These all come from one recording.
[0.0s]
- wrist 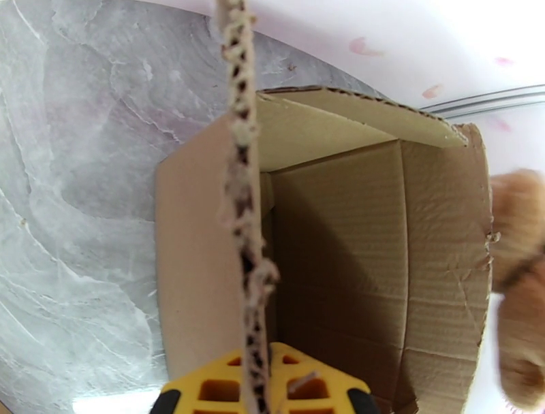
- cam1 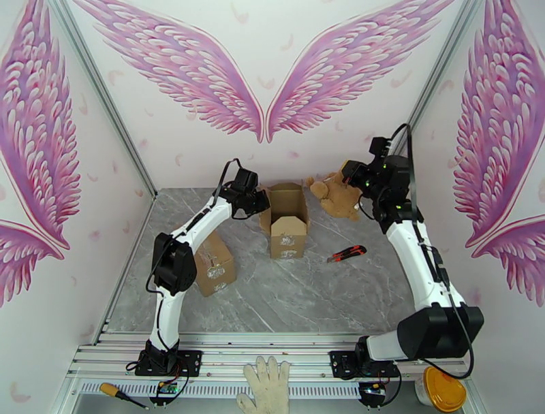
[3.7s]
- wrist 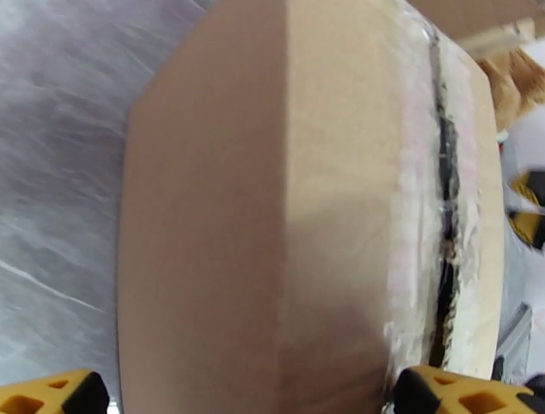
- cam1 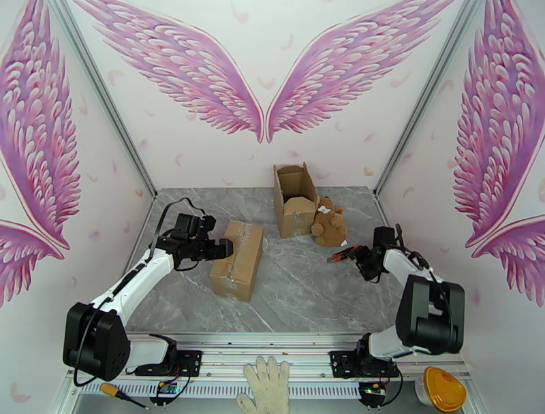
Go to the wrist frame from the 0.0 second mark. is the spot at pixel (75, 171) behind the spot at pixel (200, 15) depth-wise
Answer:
Nope
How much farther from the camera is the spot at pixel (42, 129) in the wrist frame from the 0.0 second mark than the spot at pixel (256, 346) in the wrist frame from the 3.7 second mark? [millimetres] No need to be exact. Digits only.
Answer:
93
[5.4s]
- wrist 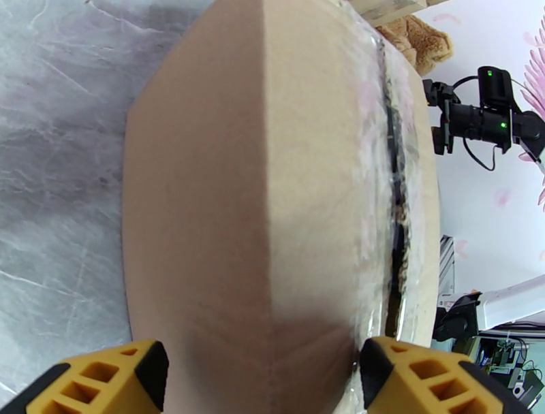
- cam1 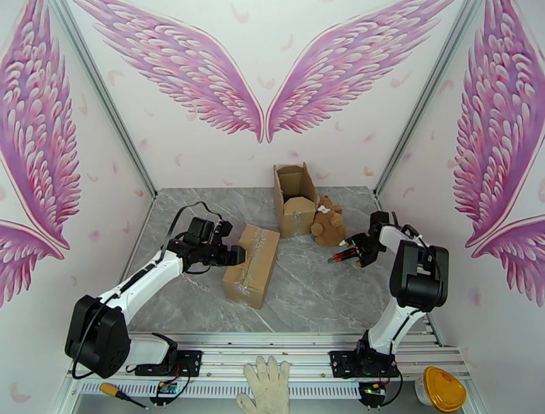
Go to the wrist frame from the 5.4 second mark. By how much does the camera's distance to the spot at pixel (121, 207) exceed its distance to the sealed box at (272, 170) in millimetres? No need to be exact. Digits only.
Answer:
121
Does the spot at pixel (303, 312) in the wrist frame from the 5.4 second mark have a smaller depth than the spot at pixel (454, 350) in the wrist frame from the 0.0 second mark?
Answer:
Yep
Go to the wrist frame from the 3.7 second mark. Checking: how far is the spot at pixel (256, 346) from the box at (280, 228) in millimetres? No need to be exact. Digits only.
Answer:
29
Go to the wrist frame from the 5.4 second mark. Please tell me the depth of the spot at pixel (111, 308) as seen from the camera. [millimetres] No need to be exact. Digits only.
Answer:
179
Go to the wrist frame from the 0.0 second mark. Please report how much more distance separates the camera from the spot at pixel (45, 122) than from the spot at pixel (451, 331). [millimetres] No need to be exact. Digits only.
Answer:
31
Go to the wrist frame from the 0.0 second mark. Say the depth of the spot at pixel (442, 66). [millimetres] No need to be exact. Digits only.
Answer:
374
